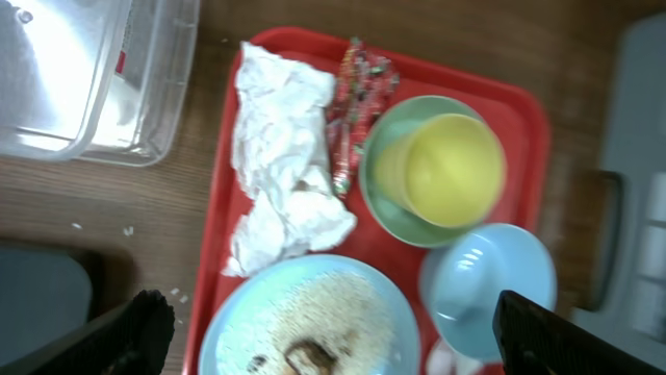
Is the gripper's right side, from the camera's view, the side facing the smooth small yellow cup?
yes
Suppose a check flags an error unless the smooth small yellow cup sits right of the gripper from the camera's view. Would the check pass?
yes
